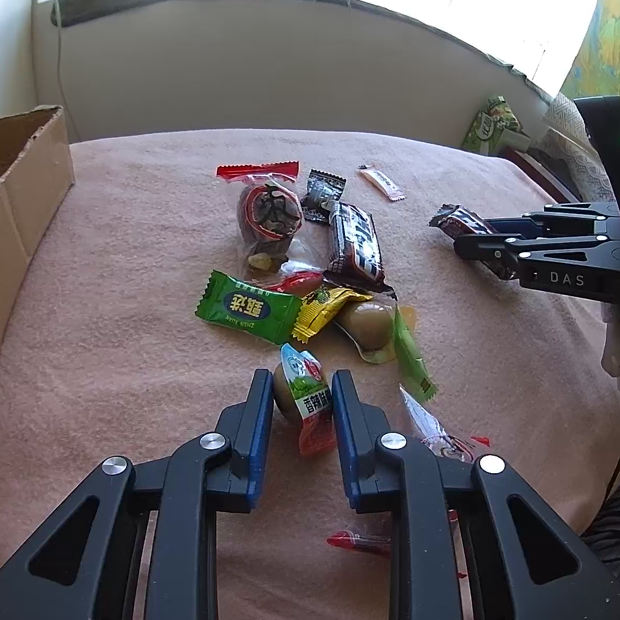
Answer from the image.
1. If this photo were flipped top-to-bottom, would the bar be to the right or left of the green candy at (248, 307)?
Right.
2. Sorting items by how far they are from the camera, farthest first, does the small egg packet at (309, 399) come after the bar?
Yes.
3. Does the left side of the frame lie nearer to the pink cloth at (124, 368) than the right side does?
Yes.
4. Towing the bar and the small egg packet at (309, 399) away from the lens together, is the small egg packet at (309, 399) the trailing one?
Yes.
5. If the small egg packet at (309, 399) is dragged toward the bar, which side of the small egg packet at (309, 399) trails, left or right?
Left.
